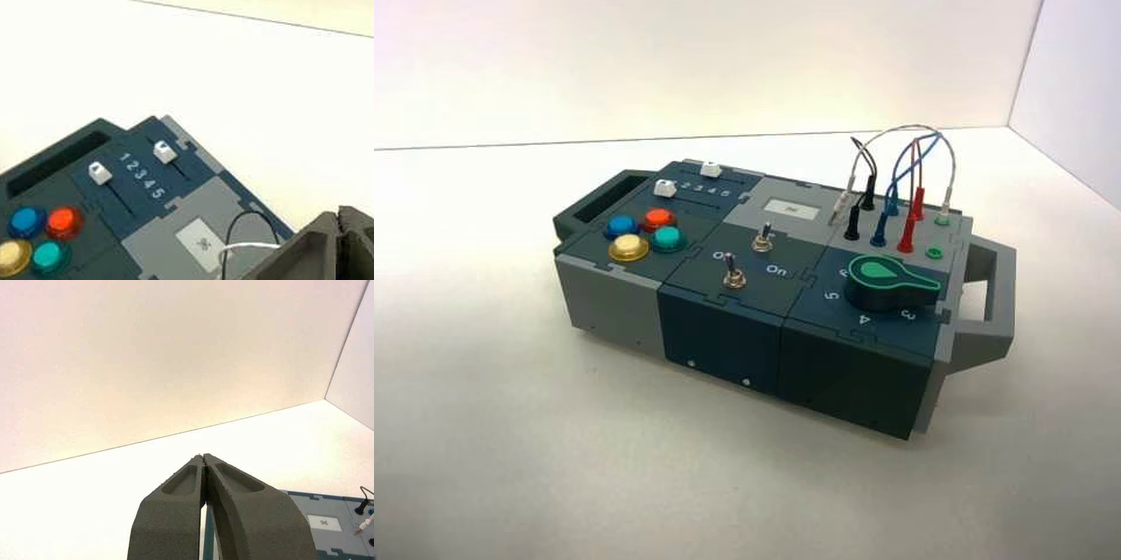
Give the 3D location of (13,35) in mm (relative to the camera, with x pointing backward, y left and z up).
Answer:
(-862, 250, 158)

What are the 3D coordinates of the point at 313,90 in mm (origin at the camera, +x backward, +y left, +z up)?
(-637, -156, 62)

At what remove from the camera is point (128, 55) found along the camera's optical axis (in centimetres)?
76.8

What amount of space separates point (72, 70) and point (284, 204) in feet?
1.250

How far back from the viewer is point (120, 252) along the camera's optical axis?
0.432 m

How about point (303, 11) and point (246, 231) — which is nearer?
point (246, 231)

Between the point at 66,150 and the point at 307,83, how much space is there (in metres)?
0.298

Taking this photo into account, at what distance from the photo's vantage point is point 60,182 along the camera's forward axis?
1.628 ft

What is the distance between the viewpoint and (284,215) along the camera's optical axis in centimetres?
52.1

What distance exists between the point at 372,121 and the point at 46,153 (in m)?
0.345

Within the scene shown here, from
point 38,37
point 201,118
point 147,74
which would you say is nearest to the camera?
point 201,118

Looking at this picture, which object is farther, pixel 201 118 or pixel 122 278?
pixel 201 118

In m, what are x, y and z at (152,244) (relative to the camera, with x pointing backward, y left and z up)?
(-0.430, 0.025, -0.083)

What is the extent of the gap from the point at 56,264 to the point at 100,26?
0.480 metres

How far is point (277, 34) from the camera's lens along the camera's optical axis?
2.407 feet

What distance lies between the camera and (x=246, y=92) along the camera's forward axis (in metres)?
0.664

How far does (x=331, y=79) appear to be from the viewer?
2.114 ft

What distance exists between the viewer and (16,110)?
0.732 metres

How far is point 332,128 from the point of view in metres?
0.586

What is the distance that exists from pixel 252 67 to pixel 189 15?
0.167m

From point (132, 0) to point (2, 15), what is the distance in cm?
20.6

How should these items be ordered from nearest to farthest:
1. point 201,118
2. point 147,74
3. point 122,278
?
point 122,278 → point 201,118 → point 147,74
